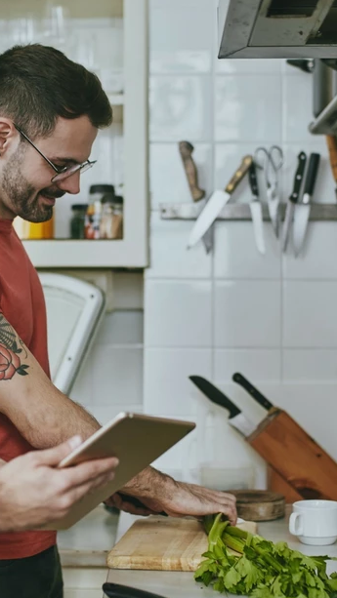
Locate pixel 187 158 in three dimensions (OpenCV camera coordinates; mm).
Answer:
(46, -348, 2030)

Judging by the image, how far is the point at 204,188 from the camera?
6.76 feet

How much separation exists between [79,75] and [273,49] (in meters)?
0.37

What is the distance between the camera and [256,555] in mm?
1146

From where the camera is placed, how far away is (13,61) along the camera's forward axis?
135 cm

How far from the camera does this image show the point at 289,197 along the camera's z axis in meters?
2.01

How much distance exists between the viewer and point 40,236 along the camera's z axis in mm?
2002

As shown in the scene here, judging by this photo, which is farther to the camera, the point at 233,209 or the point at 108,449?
the point at 233,209

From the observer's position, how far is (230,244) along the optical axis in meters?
2.04

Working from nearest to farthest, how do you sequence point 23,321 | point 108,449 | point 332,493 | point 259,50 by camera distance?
1. point 108,449
2. point 259,50
3. point 23,321
4. point 332,493

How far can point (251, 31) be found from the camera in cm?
108

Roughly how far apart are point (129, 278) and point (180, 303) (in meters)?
0.20

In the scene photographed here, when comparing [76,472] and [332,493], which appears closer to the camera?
[76,472]

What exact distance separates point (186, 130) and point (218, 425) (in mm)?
742

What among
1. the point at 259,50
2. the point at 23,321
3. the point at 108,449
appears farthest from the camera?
the point at 23,321

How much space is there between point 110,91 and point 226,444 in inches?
36.0

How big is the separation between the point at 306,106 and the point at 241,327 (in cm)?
57

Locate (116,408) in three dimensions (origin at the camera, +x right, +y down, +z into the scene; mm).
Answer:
(-137, 290, 2165)

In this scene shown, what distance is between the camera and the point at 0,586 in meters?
1.24

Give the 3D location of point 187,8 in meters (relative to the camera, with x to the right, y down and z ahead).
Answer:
(0.05, -0.72, 2.05)

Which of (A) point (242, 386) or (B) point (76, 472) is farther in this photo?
(A) point (242, 386)

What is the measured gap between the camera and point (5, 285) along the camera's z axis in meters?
1.31

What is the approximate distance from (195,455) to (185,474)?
0.06 m
